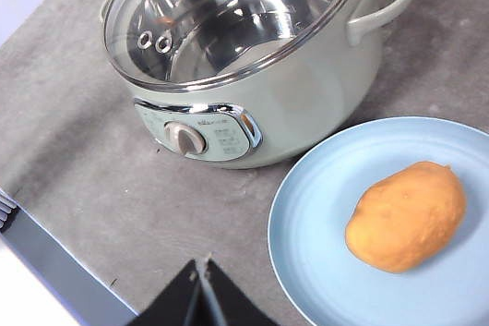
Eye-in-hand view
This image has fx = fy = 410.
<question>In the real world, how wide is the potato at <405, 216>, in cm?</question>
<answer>I'd say 6.2 cm.</answer>
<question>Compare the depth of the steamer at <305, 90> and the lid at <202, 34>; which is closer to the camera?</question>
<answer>It looks like the steamer is nearer.</answer>
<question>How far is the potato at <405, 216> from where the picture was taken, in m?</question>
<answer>Looks like 0.286 m.</answer>
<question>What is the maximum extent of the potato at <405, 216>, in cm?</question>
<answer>Probably 8.9 cm.</answer>
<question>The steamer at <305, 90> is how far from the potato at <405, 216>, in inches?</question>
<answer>Roughly 4.7 in in a straight line.</answer>
